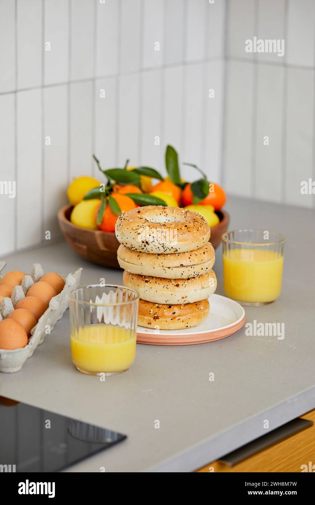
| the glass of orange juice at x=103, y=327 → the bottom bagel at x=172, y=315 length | 0.4 ft |
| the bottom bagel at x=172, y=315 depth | 4.2 ft |
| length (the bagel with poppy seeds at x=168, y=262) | 0.4 ft |
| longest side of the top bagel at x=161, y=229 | 0.4 ft |
